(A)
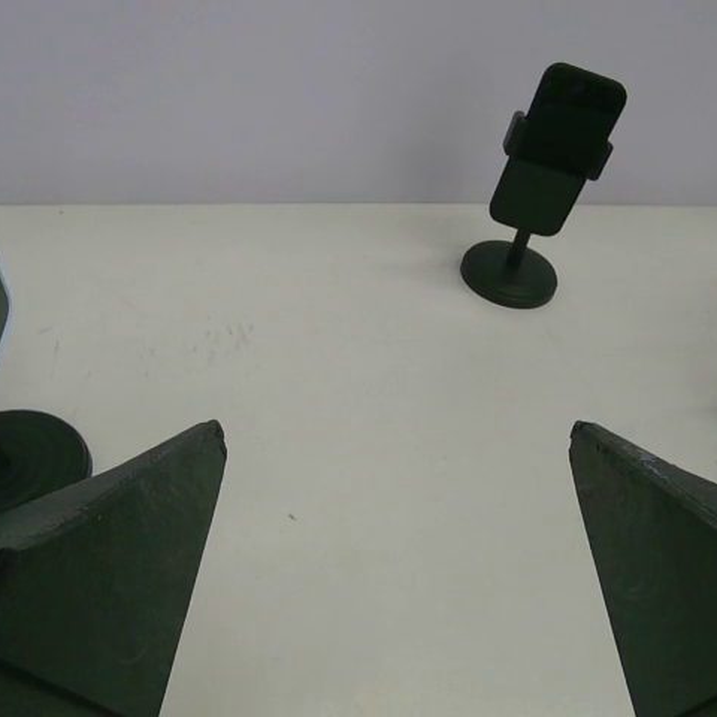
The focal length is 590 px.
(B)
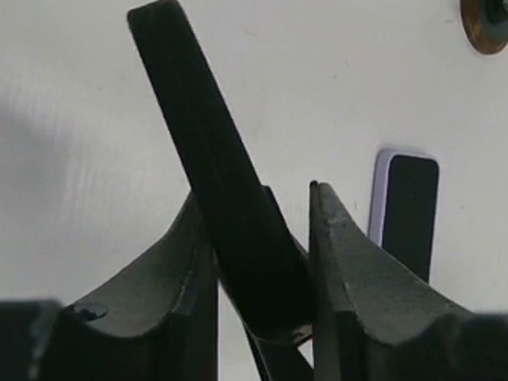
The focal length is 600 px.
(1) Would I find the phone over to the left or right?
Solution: right
